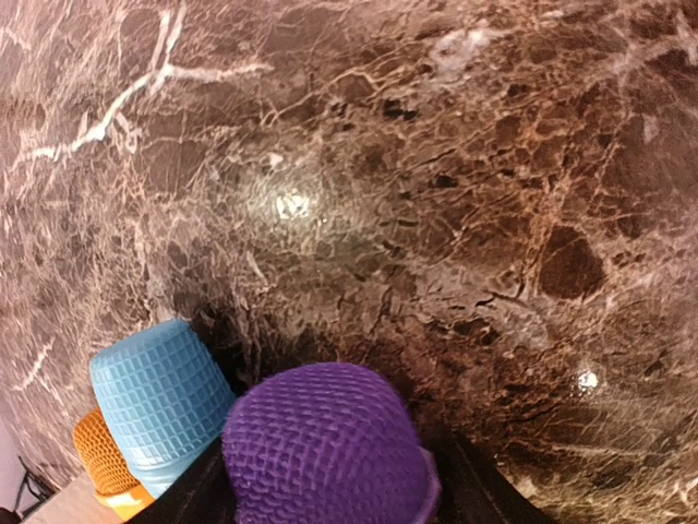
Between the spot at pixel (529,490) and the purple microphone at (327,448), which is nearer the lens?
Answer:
The purple microphone at (327,448).
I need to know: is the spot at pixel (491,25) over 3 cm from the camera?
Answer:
Yes.
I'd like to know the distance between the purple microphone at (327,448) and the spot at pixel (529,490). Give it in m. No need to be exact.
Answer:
About 0.07 m.
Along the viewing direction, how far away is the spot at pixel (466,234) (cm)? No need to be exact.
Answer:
About 8 cm.
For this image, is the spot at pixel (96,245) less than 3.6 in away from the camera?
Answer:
No.
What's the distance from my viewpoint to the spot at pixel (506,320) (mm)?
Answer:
About 82 mm.
